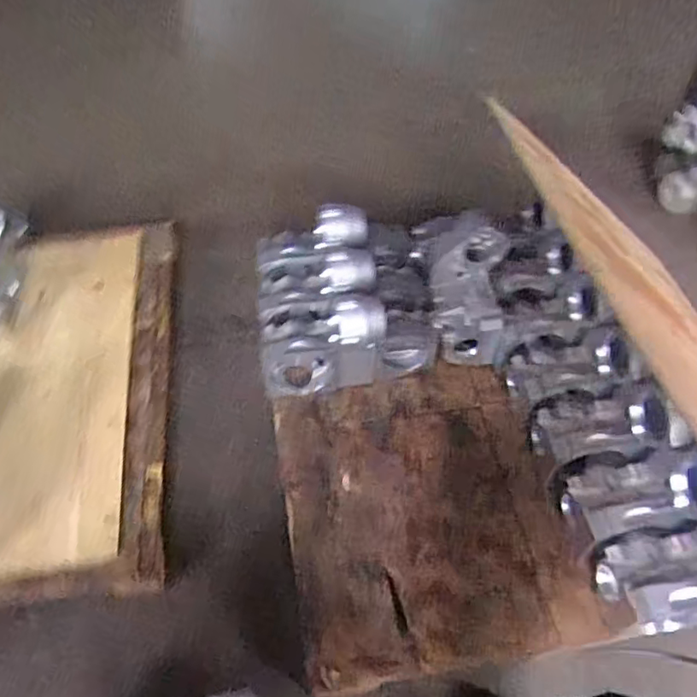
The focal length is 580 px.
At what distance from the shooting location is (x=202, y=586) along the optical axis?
1.312m

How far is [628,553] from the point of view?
3.639ft

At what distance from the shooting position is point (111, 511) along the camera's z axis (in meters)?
1.306

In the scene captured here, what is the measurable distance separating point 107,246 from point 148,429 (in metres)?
0.614

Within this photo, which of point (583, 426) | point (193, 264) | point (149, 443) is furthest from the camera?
point (193, 264)

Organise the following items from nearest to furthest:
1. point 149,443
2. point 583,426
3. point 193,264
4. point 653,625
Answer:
1. point 653,625
2. point 583,426
3. point 149,443
4. point 193,264

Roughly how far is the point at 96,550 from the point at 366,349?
74.4 cm

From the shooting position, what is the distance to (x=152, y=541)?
131.8 cm

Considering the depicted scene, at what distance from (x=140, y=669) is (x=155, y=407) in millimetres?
564

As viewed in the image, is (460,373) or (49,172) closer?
(460,373)

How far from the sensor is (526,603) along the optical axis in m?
1.145

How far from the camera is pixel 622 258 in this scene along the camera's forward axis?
1.149 meters

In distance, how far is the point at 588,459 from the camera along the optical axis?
119.1cm

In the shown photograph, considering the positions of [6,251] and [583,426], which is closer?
[583,426]

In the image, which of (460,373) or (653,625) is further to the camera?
(460,373)

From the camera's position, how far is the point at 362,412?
55.98 inches

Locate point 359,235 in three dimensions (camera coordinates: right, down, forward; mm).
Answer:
(25, -268, 1380)

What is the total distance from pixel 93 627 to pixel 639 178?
1.645 metres

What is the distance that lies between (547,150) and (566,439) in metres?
0.621

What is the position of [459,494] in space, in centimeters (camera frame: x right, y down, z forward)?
(25.1, 32.8, 131.3)

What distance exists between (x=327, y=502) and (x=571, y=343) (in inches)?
25.26

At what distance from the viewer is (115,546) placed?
4.216ft

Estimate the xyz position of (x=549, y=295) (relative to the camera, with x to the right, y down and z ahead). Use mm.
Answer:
(450, -119, 1302)
